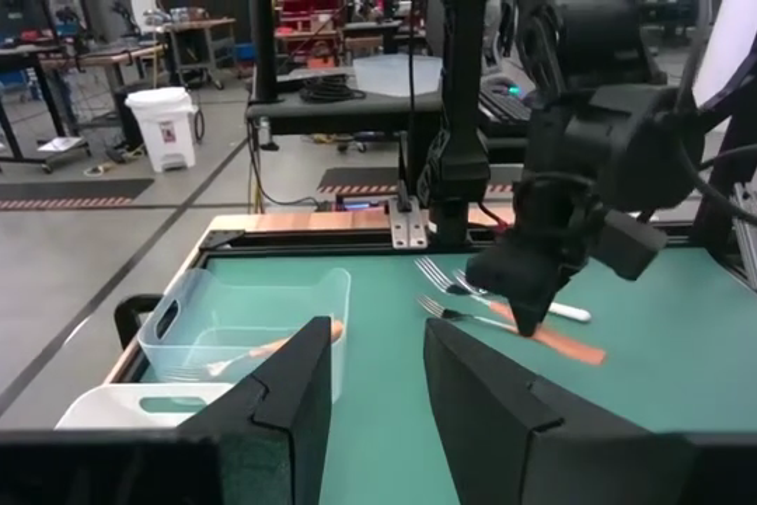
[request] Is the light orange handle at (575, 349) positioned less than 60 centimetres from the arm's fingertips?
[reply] Yep.
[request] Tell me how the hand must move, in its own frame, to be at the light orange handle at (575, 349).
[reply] 23.9 centimetres to the right / 19.9 centimetres down / 31.7 centimetres forward.
